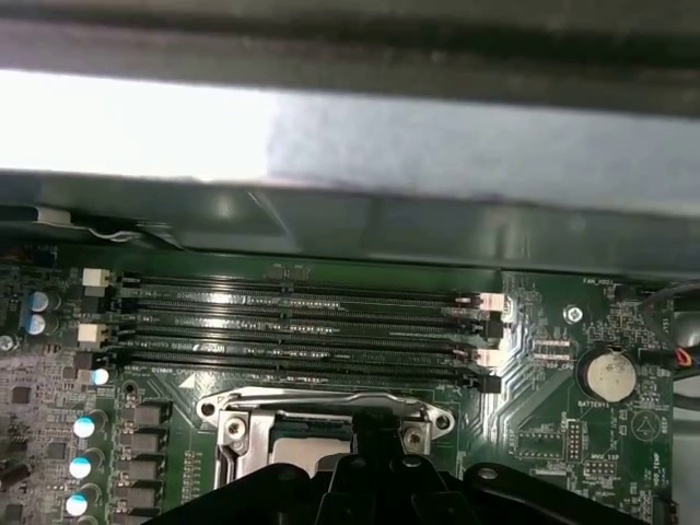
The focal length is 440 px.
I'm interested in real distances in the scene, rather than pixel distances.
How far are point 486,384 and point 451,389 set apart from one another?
0.020 m

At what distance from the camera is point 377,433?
13.8 centimetres

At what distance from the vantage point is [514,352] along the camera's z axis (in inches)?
6.98

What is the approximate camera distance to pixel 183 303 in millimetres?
174

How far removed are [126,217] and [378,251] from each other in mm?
86

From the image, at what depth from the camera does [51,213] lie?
0.132 meters

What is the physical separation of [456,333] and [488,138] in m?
0.152

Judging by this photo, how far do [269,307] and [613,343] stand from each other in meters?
0.141

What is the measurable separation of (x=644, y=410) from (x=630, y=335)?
3.1cm

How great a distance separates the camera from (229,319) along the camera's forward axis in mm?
174

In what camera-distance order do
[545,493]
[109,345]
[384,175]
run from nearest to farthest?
[384,175]
[545,493]
[109,345]

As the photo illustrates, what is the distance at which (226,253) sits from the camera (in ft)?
0.581

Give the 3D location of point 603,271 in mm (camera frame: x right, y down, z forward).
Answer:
(104, 2, 176)

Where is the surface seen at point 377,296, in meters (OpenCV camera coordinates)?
(0.012, 0.012, 0.176)

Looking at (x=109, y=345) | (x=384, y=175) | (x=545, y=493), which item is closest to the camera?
(x=384, y=175)

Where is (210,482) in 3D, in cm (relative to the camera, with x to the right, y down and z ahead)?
(-5.4, 8.4, 16.8)

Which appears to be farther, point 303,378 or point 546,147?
point 303,378

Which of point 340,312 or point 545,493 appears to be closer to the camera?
point 545,493

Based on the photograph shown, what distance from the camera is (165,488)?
17.0 centimetres

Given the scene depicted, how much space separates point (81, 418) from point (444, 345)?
143 mm

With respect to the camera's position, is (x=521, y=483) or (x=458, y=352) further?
(x=458, y=352)

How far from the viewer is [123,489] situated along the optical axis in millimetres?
169

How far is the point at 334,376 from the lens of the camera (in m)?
0.174
